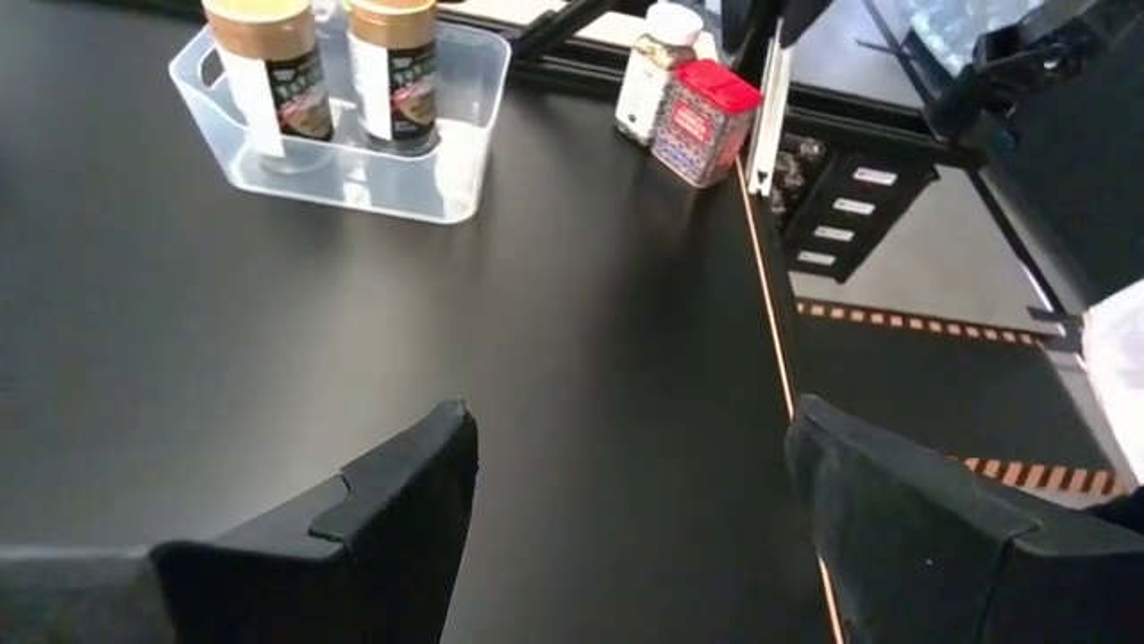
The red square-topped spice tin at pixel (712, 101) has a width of 7.3cm.
